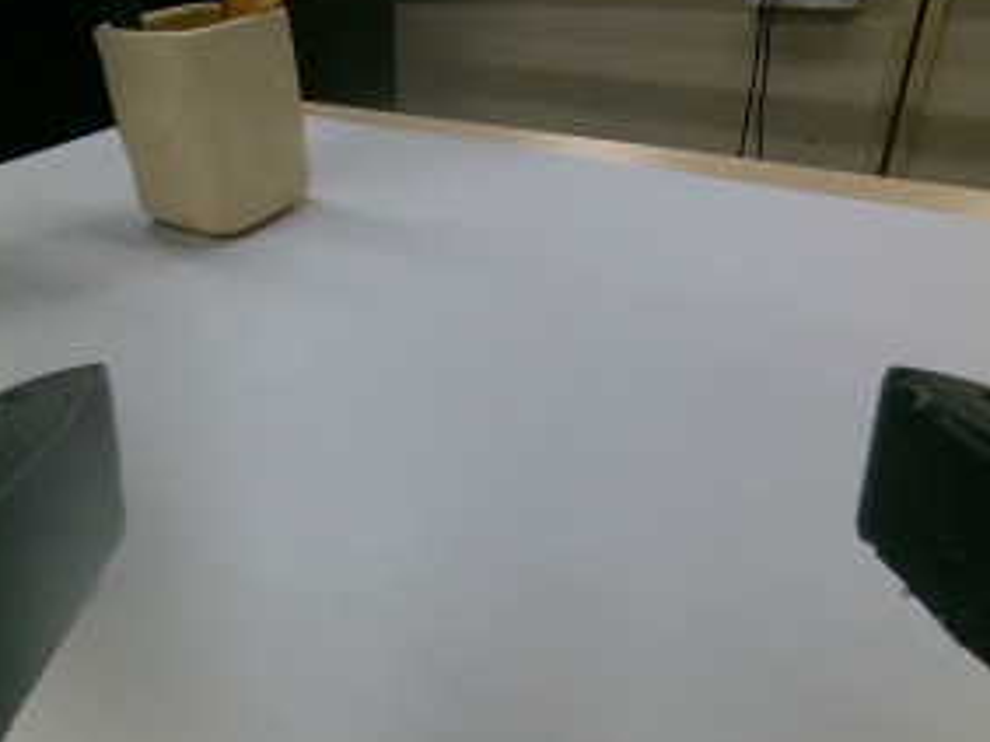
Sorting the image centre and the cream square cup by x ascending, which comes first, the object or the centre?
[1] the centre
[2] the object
[2] the object

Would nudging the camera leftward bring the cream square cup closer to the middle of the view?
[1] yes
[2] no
[1] yes

